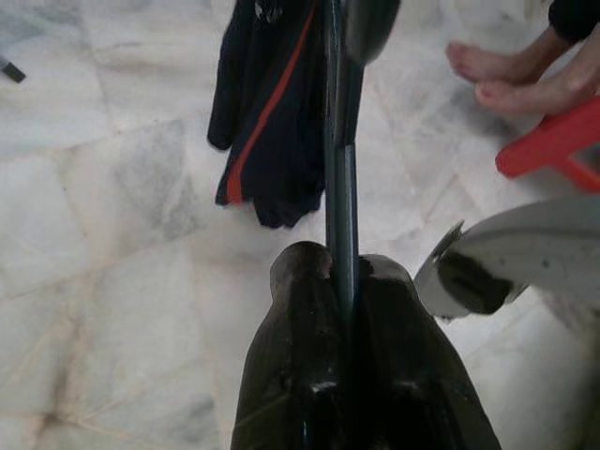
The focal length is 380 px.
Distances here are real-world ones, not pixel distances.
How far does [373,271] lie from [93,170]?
799 mm

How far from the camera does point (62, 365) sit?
65.4cm

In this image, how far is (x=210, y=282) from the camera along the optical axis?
733mm

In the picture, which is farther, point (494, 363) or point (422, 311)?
point (494, 363)

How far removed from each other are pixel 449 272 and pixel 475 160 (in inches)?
23.21

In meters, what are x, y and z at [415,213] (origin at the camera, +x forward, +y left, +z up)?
(0.849, -0.250, 0.027)

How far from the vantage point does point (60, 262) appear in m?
0.692

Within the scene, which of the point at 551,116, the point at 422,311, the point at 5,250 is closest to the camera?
the point at 422,311

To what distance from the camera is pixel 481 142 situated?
93.0 cm

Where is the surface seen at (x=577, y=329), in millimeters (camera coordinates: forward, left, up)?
(873, -629, -240)

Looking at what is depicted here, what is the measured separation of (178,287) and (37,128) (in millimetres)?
419

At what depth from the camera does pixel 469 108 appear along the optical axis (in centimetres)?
94.9

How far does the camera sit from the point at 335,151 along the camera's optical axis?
0.273 ft

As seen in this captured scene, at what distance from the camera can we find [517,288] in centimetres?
36.6

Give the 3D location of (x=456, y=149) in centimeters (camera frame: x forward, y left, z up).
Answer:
(91.2, -36.6, 18.2)

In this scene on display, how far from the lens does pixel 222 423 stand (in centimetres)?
66.7

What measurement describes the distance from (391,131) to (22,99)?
776 millimetres

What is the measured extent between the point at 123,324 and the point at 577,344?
976 mm

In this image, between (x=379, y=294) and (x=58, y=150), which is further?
(x=58, y=150)

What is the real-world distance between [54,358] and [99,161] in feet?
1.210

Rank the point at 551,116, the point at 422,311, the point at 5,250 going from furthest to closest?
the point at 551,116
the point at 5,250
the point at 422,311

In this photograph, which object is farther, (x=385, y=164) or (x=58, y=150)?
(x=385, y=164)

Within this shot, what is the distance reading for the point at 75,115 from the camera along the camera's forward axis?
76.2 cm
